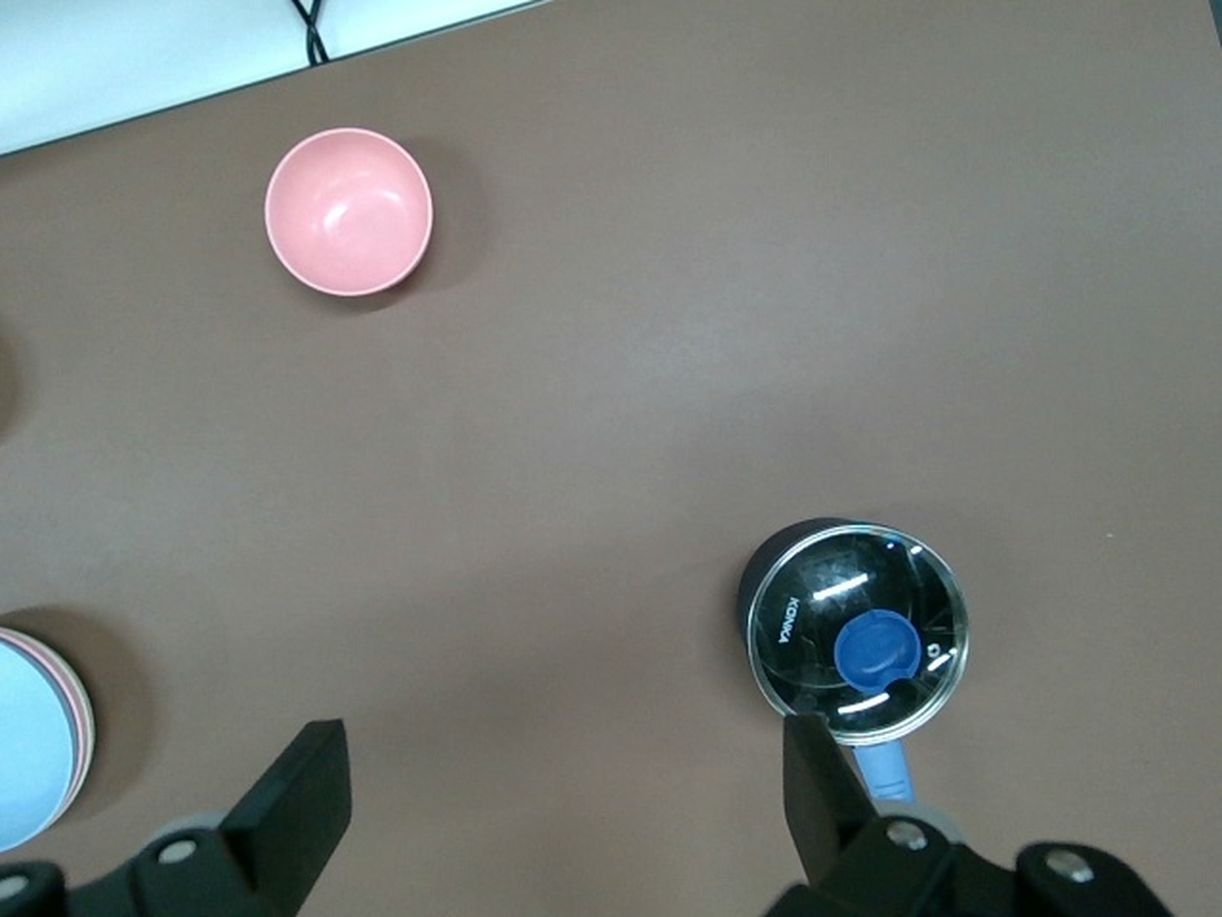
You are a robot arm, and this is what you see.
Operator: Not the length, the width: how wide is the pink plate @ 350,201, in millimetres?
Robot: 138 mm.
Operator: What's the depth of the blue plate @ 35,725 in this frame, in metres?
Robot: 0.620 m.
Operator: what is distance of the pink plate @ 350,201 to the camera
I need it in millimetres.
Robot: 640 mm.
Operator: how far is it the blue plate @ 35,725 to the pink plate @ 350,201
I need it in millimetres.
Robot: 520 mm.
